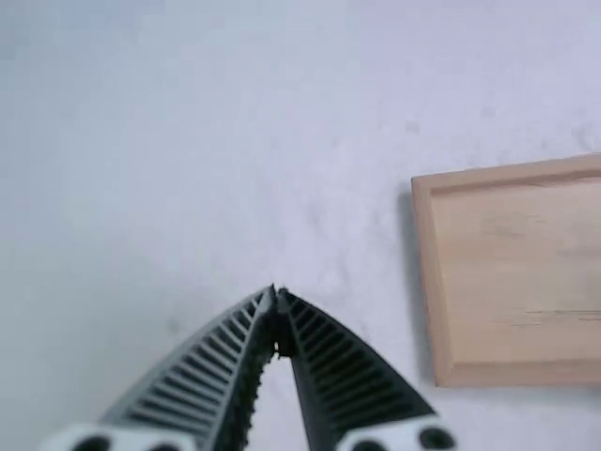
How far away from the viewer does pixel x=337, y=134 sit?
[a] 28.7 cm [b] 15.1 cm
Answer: a
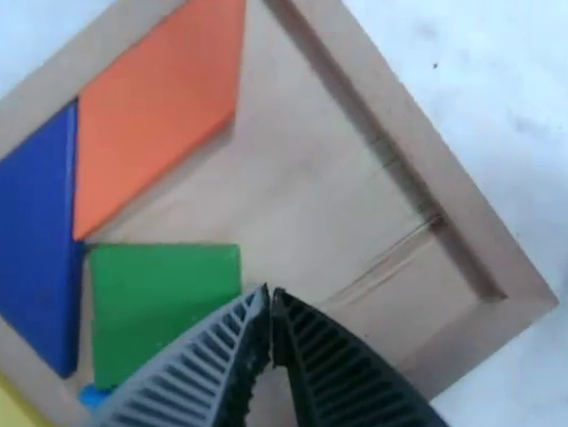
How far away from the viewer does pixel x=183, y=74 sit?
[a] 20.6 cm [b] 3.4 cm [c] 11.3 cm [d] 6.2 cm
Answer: c
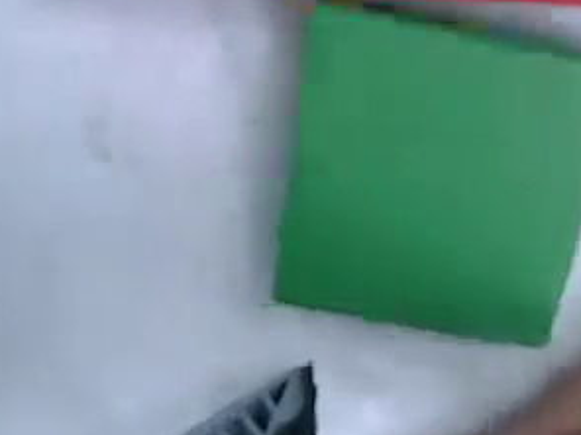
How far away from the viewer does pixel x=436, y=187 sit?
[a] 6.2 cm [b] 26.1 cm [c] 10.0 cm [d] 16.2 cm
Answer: c
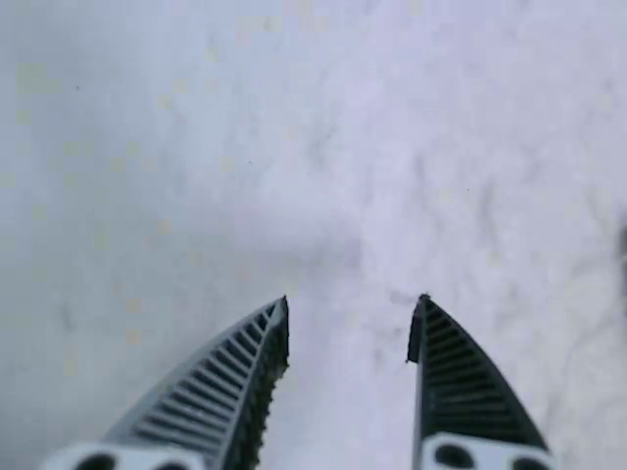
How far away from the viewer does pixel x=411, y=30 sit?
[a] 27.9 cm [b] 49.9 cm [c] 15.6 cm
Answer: c
